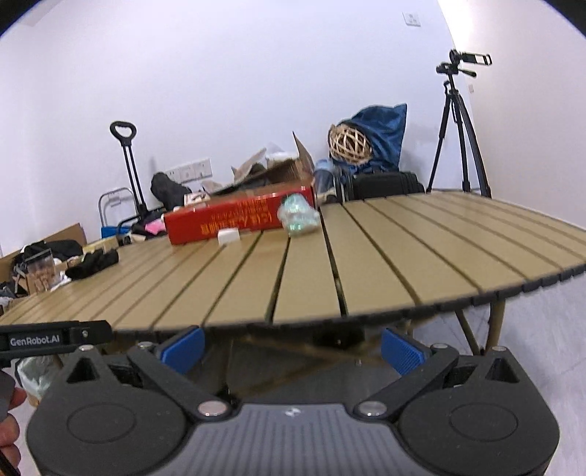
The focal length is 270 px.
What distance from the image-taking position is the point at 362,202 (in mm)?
673

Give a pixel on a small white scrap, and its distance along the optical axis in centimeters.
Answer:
(229,235), 49.3 centimeters

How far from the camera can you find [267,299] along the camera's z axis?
25.0 centimetres

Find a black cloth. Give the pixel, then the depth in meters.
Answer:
[93, 264], 0.502 meters

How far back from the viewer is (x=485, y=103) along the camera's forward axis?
68.17 inches

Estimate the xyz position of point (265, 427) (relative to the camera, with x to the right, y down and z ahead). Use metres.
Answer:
(-0.006, 0.035, 0.050)

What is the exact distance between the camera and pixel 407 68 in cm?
103.1

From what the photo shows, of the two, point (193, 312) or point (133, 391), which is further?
point (193, 312)

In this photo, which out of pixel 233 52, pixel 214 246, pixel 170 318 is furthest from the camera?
pixel 233 52

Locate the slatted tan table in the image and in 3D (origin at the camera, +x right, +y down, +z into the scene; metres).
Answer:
[403,256], at (0.121, -0.008, 0.289)

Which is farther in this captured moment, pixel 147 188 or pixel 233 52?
pixel 147 188

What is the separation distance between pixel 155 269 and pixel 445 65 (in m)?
1.258

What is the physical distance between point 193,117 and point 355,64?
0.850 meters

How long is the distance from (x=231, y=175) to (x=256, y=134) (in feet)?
0.776

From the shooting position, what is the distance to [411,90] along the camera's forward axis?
107.5cm

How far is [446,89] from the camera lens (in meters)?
0.827

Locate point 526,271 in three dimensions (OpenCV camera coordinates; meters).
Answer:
(0.226, 0.007, 0.194)

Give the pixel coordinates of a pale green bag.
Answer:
(34, 373)

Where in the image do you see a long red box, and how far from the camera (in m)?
(237, 217), 0.535 m

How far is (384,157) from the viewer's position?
3.264 ft

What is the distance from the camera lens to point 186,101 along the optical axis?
113.7 centimetres

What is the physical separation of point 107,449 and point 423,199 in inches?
27.47
